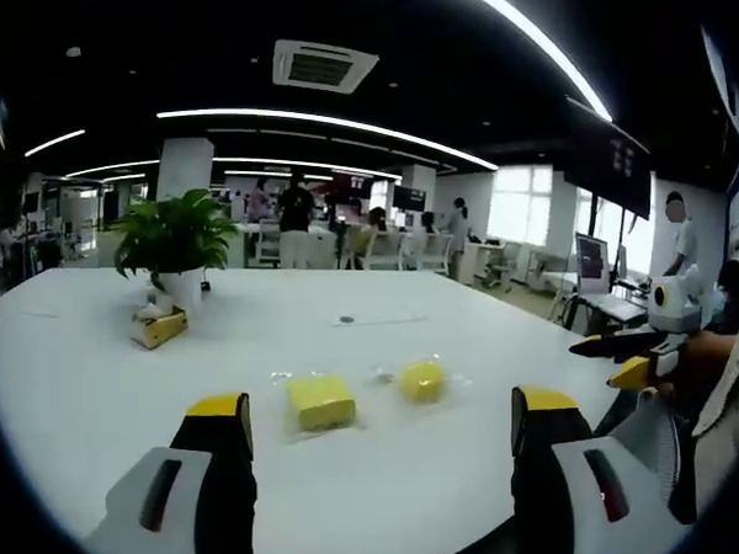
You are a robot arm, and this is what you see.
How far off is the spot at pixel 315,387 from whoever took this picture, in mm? 348 mm.
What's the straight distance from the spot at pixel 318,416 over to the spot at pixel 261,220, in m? 3.205 m.
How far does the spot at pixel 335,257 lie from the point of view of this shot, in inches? 154.0 in.
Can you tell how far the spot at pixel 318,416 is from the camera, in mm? 312 mm.
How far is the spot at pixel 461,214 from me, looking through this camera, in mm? 3700 mm.
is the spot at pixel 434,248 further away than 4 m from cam No.
